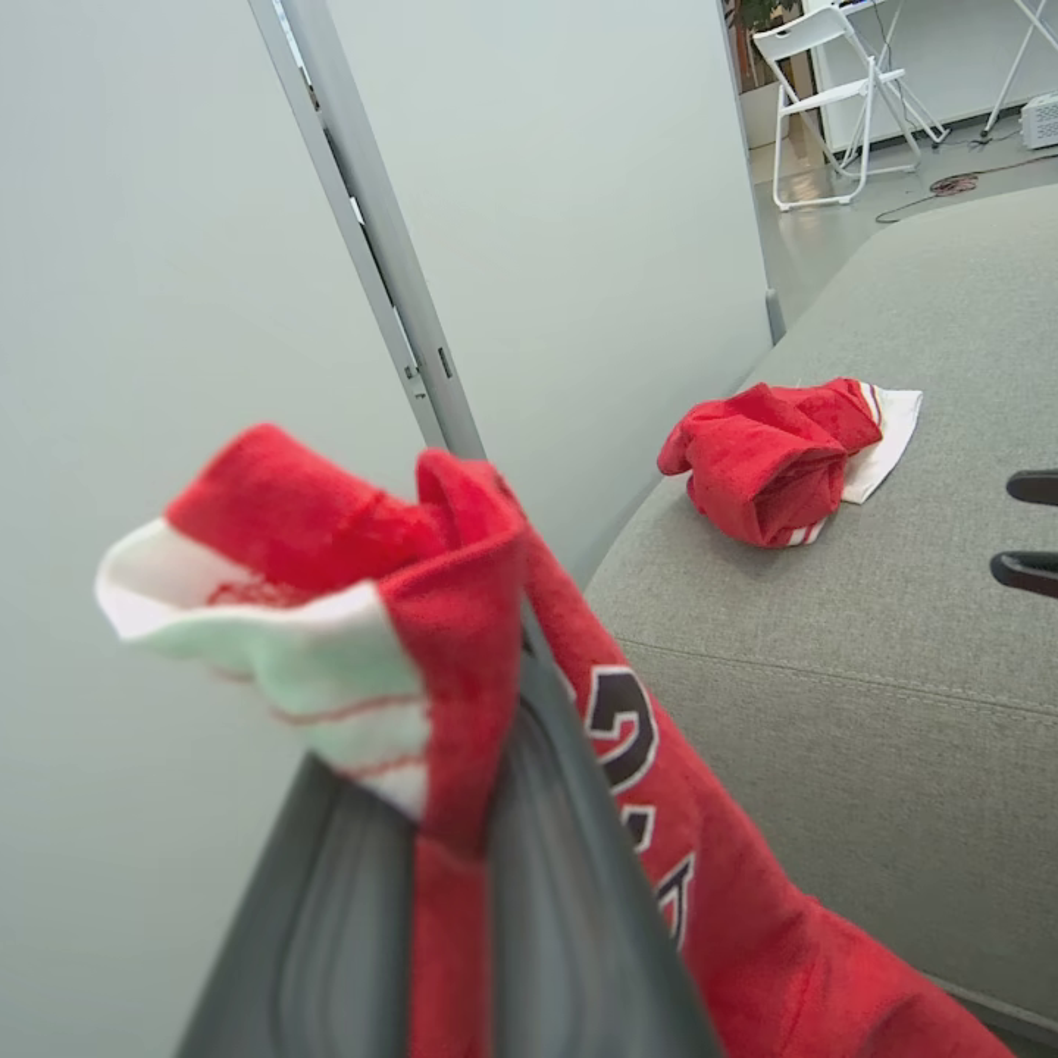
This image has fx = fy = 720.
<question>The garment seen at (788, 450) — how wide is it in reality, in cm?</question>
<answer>Around 10.8 cm.</answer>
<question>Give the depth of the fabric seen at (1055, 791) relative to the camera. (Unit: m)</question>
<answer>Around 0.340 m.</answer>
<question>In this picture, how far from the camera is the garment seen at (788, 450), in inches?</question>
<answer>Around 17.2 in.</answer>
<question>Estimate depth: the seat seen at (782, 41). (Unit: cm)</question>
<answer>Around 270.0 cm.</answer>
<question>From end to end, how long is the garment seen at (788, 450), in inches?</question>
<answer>Around 6.6 in.</answer>
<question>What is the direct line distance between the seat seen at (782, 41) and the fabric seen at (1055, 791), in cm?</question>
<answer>Around 323.3 cm.</answer>
